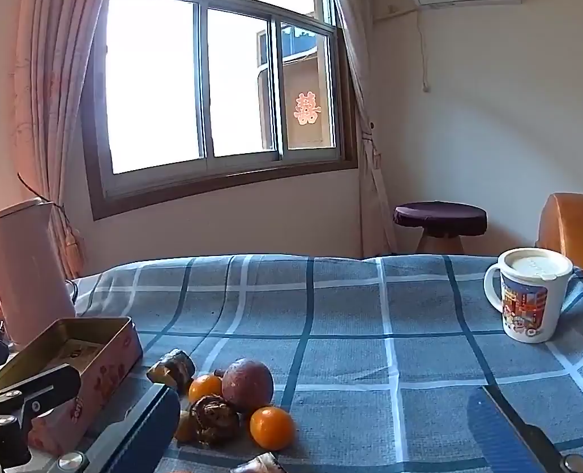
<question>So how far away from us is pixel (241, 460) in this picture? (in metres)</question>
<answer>0.236 metres</answer>
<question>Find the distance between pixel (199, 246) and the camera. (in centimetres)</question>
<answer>157.8 centimetres</answer>
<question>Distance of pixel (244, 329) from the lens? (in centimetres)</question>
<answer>46.2 centimetres</answer>
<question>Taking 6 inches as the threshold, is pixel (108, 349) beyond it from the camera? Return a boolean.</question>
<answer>true</answer>
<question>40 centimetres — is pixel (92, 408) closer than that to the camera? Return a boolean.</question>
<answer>true</answer>
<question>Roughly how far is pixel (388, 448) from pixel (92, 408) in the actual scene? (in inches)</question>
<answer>11.6 inches</answer>
